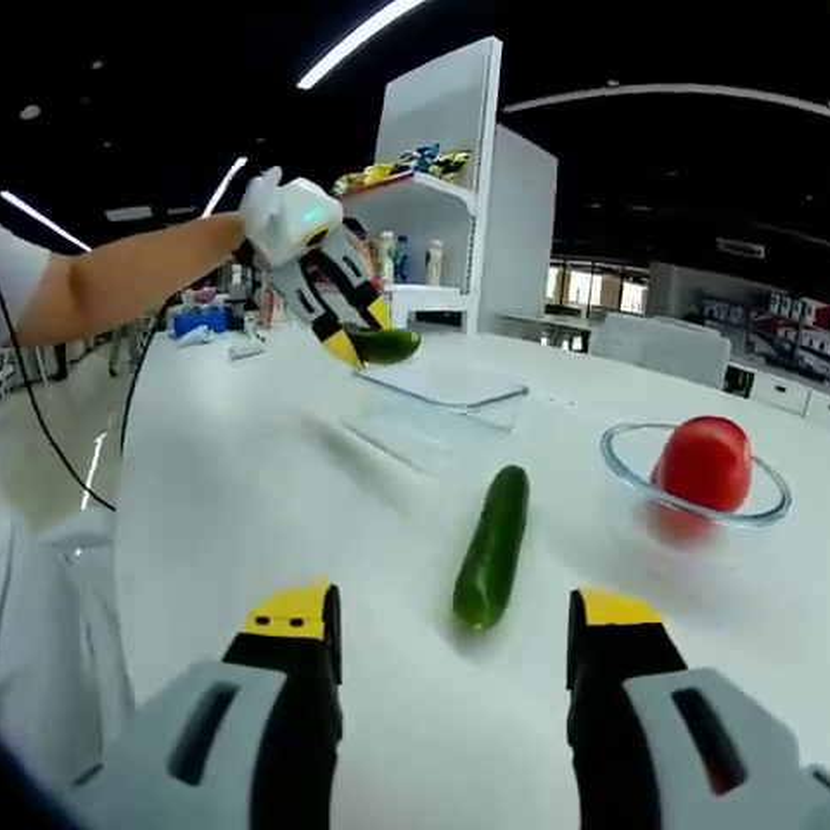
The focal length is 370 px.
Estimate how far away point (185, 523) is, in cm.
21.2
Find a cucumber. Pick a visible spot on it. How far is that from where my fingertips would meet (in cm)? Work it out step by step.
Where the fingertips would meet: pixel (490, 564), depth: about 12.8 cm
Cucumber: pixel (483, 587), depth: about 16.9 cm
Ahead = object depth - fingertip depth = 16.9 - 12.8 = 4.1 cm
Right of the fingertips: about 0.0 cm
Down from the fingertips: about 3.1 cm
Straight-line distance = sqrt(ahead^2 + right^2 + down^2) = sqrt(4.1^2 + 0.0^2 + 3.1^2) = 5.1 cm
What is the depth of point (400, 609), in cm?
18.1
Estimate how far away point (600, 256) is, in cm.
532.7
